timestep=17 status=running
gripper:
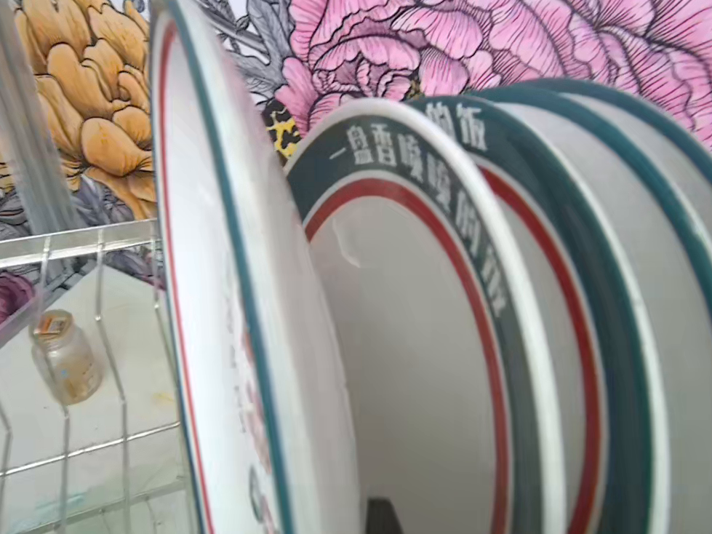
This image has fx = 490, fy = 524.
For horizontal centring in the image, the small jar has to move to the right.
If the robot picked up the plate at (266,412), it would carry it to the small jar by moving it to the left in the frame.
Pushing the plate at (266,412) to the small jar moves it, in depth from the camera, farther
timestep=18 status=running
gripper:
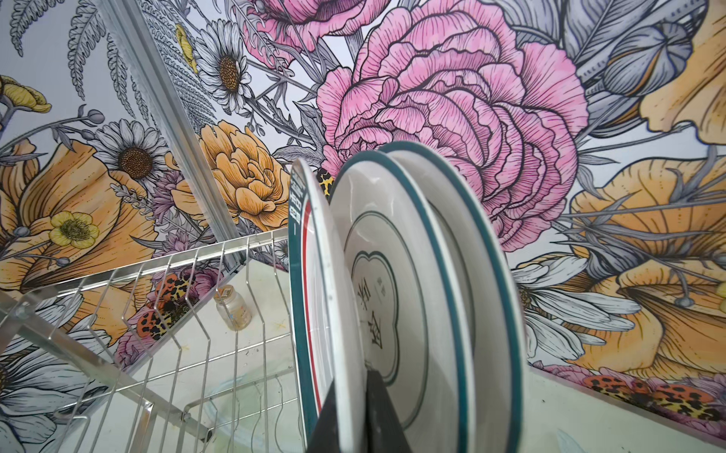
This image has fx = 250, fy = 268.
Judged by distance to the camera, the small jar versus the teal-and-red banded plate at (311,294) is farther.
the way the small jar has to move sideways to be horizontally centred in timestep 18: right.
